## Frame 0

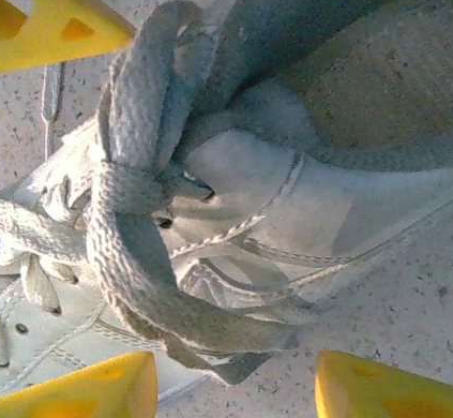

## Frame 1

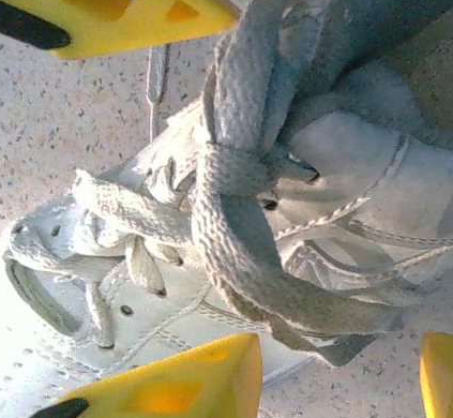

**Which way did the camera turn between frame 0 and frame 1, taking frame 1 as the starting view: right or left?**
right

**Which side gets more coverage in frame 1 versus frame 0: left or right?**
left

